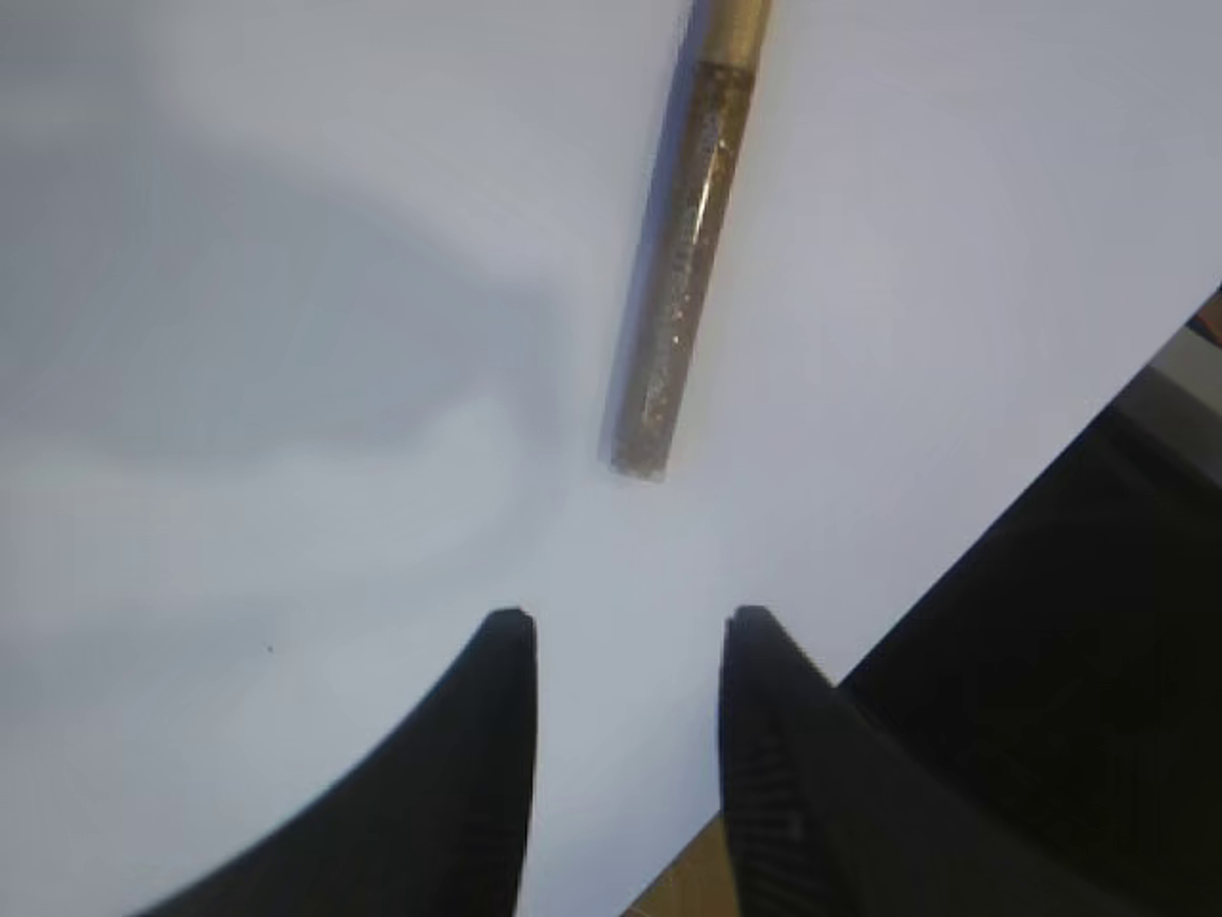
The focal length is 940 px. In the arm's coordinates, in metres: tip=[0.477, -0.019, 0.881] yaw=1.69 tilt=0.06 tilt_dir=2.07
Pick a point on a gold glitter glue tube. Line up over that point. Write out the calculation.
Gold glitter glue tube: pixel (728, 65)
Where the gripper would land: (598, 393)
Error right in the picture ≈ 0.028 m
Error up in the picture ≈ 0.074 m
Picture right, in the arm's axes = (cos(yaw), sin(yaw)) = (cos(1.69), sin(1.69)) = (-0.119, 0.993)
Picture up, in the arm's axes = (-sin(yaw), cos(yaw)) = (-0.993, -0.119)
Move = error right × picture right + error up × picture up = 0.028 × (-0.119, 0.993) + 0.074 × (-0.993, -0.119) = (-0.077, 0.019) m
Goal = tip + move = (0.477, -0.019) + (-0.077, 0.019) = (0.400, 0.000) m
Distance to move = √((-0.077)² + 0.019²) = 0.079 m
Already lined up (within 0.02 m)? 0.079 ≥ 0.02, so no
